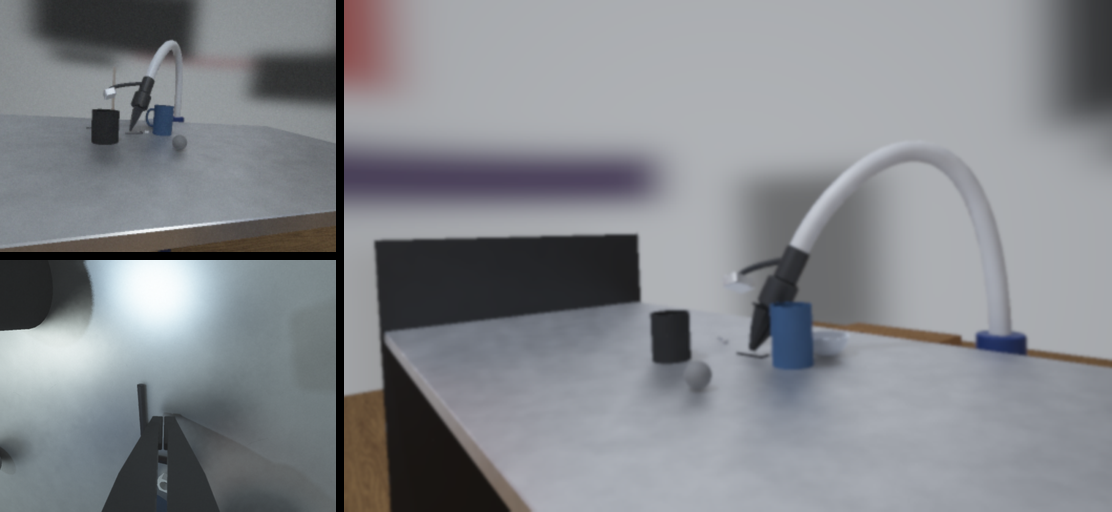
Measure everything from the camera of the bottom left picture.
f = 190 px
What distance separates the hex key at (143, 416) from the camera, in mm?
about 146 millimeters
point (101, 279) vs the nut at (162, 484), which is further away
the nut at (162, 484)
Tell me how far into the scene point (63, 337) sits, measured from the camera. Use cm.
about 15.0 centimeters
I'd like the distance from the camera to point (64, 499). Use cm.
about 22.6 centimeters
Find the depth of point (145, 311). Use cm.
about 12.4 centimeters
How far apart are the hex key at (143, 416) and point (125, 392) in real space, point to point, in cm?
about 2.4 centimeters
